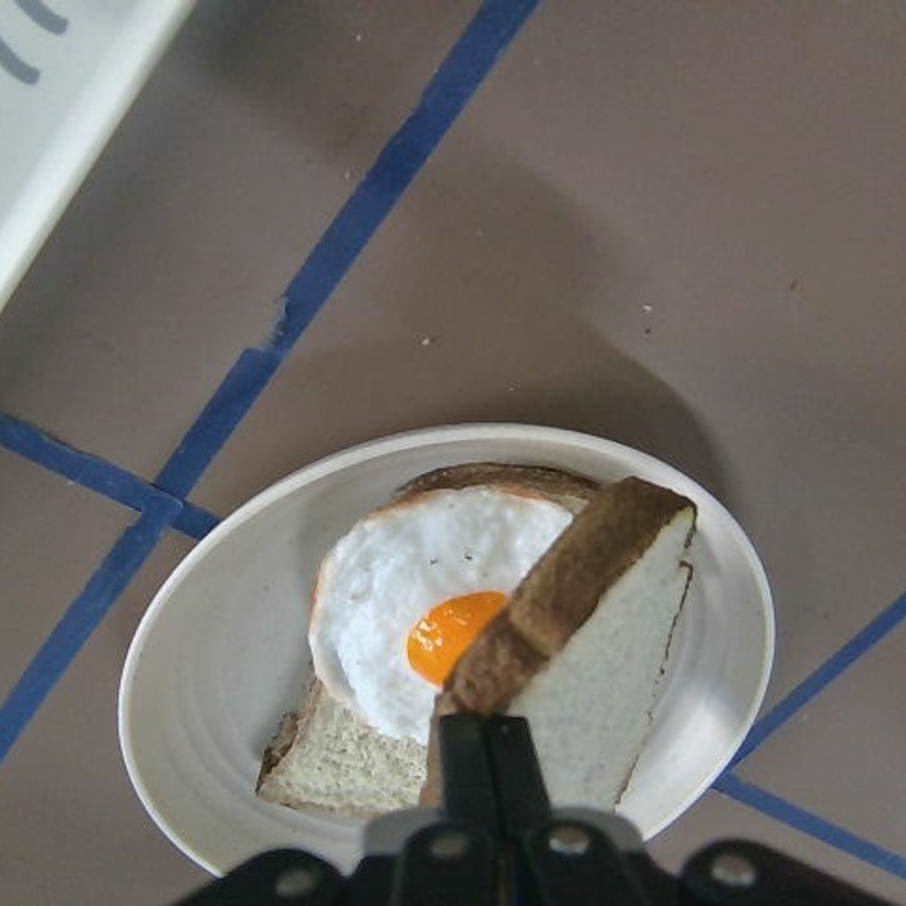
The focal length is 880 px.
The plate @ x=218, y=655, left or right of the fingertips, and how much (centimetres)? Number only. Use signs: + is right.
-7.1
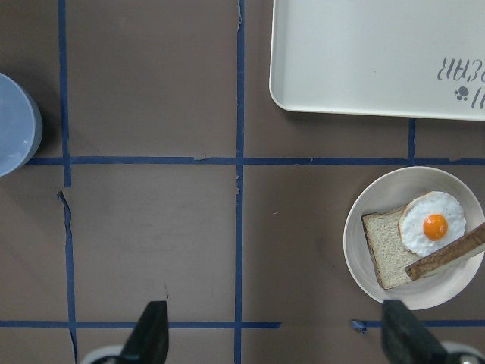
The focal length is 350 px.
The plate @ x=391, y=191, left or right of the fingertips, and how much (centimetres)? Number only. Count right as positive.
18.9
